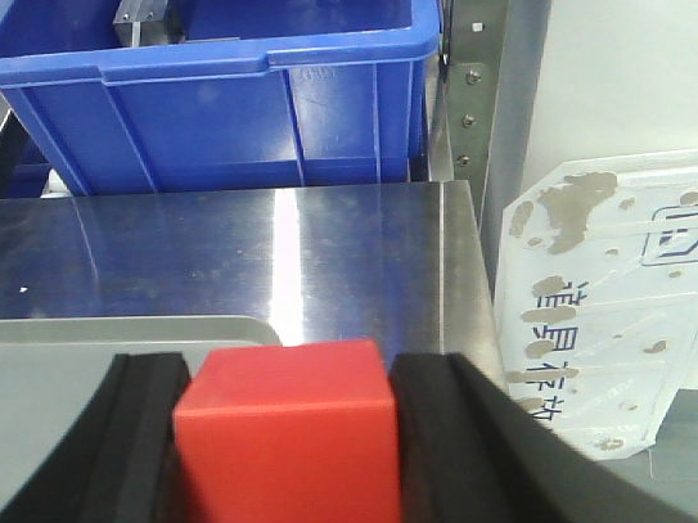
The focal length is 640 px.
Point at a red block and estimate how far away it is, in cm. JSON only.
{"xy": [288, 433], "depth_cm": 9.4}
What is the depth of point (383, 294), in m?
0.45
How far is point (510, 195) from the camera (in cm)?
82.2
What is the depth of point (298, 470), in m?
0.10
